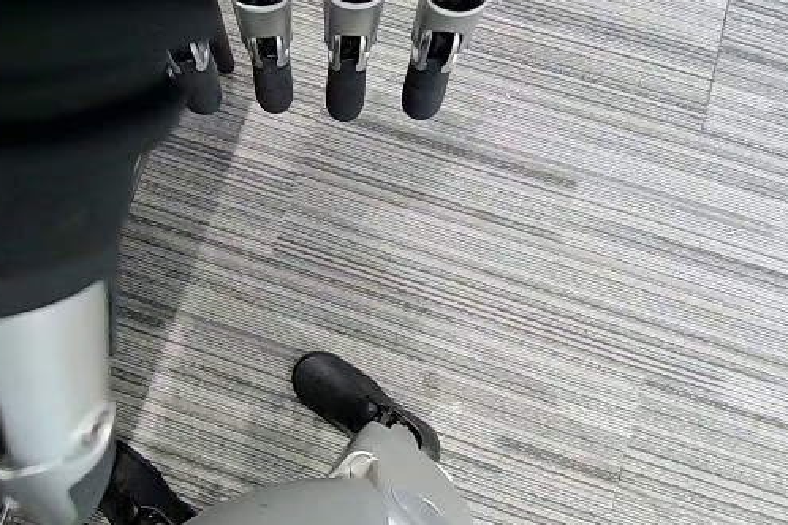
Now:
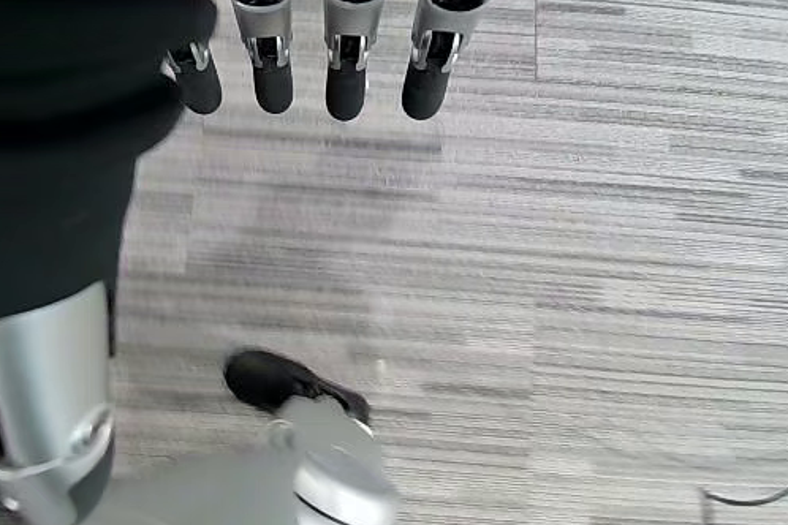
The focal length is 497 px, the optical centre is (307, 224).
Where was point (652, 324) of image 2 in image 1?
[771, 434]
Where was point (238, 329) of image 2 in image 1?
[313, 329]
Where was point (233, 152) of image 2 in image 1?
[345, 140]
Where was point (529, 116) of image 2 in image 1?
[685, 170]
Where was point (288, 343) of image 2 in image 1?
[363, 357]
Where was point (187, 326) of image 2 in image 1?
[260, 312]
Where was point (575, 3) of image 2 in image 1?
[763, 55]
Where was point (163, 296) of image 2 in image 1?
[242, 275]
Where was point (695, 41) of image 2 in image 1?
out of view
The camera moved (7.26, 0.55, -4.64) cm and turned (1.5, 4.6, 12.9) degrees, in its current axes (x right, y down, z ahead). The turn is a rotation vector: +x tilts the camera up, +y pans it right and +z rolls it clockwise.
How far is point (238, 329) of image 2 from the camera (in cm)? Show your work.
In image 1: (313, 329)
Lens distortion: small
Corrected for the turn = (313, 329) rotated by (-1.5, -4.6, -12.9) degrees = (298, 343)
Disparity in x = 298 - 238 = 60 px
Pixels from centre = 298 - 307 = -9 px
Depth = (focal length · move right - pixels from centre · move ahead) / disparity = (497 · 7.26 - (-9) · (-4.64)) / 60 = (3608.22 - 41.76) / 60 = 3566.46 / 60 = 59.4 cm
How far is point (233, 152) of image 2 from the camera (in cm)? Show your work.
In image 1: (345, 140)
Lens distortion: small
Corrected for the turn = (345, 140) rotated by (-1.5, -4.6, -12.9) degrees = (287, 151)
Disparity in x = 287 - 233 = 54 px
Pixels from centre = 287 - 307 = -20 px
Depth = (focal length · move right - pixels from centre · move ahead) / disparity = (497 · 7.26 - (-20) · (-4.64)) / 54 = (3608.22 - 92.8) / 54 = 3515.42 / 54 = 65.1 cm
